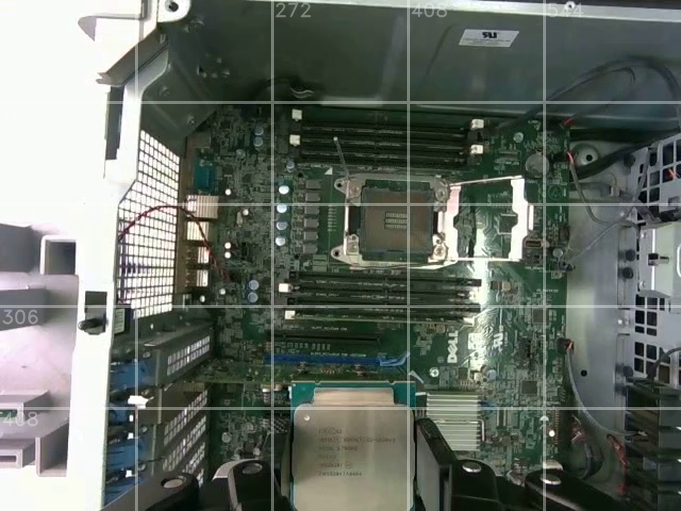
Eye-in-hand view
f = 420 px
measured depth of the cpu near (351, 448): 14.3 cm
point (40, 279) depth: 35.1 cm
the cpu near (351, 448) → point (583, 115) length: 33.0 cm
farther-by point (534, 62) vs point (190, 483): 16.2 cm
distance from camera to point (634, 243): 35.5 cm
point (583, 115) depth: 33.9 cm
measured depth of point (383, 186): 34.2 cm
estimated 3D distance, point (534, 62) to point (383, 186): 13.5 cm
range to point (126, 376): 21.4 cm
